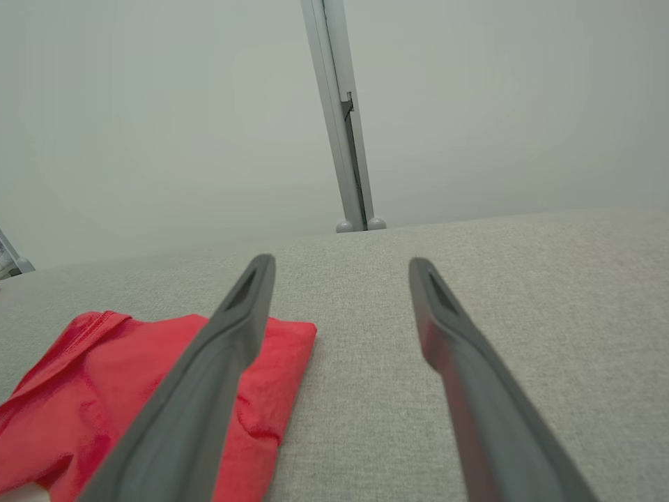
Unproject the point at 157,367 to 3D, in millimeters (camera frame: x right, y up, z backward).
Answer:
(-117, -77, -227)

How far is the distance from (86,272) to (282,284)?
1.176ft

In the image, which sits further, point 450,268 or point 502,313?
point 450,268

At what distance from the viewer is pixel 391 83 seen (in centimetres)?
59.3

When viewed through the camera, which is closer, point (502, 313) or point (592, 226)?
point (502, 313)

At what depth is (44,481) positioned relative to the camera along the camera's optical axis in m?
0.19

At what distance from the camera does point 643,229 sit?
333 mm

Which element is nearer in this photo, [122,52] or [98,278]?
[98,278]

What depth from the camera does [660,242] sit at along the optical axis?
1.004ft

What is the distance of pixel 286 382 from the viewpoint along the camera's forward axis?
218 mm

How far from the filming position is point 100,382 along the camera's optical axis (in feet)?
0.75

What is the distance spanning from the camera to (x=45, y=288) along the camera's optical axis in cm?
49.1

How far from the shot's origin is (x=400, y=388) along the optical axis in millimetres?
224

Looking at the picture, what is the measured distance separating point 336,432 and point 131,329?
0.635ft

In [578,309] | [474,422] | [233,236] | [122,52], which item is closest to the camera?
[474,422]

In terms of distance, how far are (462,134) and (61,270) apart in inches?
28.50

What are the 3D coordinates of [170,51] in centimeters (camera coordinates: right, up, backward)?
(-30.5, 37.1, -62.8)

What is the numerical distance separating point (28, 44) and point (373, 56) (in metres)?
0.69

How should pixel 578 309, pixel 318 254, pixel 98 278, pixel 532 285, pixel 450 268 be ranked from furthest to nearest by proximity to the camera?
1. pixel 98 278
2. pixel 318 254
3. pixel 450 268
4. pixel 532 285
5. pixel 578 309

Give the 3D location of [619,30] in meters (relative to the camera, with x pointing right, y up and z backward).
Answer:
(0.444, 0.345, -0.489)

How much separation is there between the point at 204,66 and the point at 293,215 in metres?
0.33

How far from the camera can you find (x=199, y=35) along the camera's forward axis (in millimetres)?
605

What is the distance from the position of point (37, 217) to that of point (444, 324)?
1.16 metres
